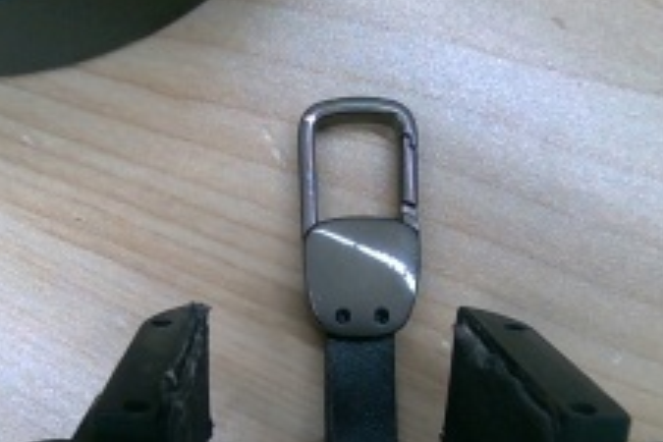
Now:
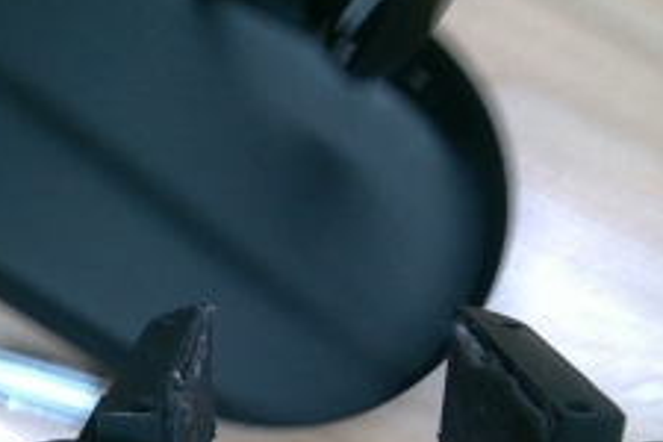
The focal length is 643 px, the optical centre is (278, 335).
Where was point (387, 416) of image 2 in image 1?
[233, 24]
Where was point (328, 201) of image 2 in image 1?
out of view
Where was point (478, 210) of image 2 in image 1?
out of view
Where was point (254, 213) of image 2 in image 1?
out of view
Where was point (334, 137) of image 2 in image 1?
out of view
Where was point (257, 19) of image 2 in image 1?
out of view
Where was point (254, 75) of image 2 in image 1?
out of view
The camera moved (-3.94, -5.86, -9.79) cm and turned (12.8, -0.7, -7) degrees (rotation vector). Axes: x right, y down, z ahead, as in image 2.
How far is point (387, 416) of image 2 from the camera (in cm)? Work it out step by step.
In image 1: (233, 24)
Lens distortion: small
With the camera's turn undone = (233, 24) rotated by (-12.8, 0.7, 7) degrees = (271, 184)
Disparity in y = 184 - 416 = -232 px
Pixels from centre = 184 - 335 = -151 px
Depth = (focal length × move down - pixels from centre × move ahead) / disparity = (643 × (-5.86) - (-151) × (-9.79)) / (-232) = (-3767.98 - 1478.29) / (-232) = -5246.27 / (-232) = 22.6 cm
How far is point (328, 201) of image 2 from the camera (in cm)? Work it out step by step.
In image 1: out of view, so can't triangulate
Depth by eye ≈ 23.3 cm
